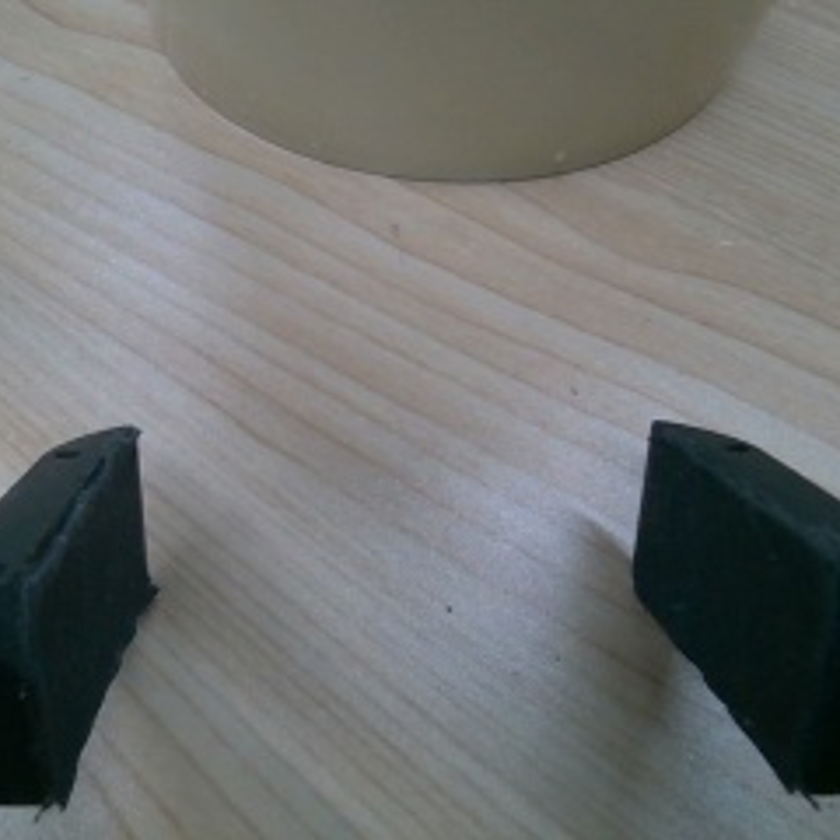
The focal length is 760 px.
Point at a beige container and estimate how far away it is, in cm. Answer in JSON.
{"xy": [414, 89], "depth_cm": 12.9}
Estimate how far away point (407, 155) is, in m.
0.140
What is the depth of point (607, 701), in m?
0.097
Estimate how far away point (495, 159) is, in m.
0.140
